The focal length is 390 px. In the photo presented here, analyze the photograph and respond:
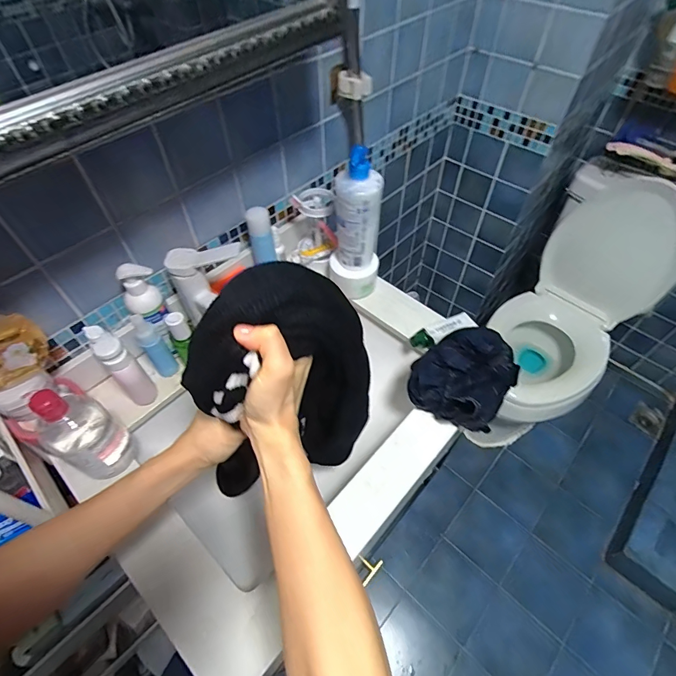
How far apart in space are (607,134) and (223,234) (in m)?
1.243

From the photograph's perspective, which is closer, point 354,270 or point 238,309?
point 238,309

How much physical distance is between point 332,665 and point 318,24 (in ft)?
1.943

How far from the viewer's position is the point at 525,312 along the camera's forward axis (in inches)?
51.04

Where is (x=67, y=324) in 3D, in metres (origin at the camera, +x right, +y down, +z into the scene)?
(-0.375, -0.019, 0.546)

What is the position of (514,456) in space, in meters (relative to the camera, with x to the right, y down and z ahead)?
(0.633, 0.428, 1.419)

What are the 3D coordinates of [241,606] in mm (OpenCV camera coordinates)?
(-112, 312, 457)

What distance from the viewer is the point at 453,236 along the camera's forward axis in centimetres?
128.6

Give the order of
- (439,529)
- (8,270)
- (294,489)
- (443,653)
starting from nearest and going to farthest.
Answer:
(294,489), (8,270), (443,653), (439,529)

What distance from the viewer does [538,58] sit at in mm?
850

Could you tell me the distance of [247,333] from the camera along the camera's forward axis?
301mm

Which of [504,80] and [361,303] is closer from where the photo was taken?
[361,303]

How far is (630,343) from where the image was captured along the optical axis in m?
1.563

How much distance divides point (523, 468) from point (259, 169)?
4.302 ft

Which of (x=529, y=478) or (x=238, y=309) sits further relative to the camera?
(x=529, y=478)

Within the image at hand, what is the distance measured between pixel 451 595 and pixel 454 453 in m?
0.426

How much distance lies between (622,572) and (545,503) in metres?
0.255

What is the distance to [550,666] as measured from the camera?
1.071 m

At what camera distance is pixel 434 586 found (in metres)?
1.187

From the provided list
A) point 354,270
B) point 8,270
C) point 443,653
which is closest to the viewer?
point 8,270

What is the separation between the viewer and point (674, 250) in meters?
1.084

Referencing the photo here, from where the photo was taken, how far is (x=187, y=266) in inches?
21.81

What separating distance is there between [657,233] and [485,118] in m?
0.585
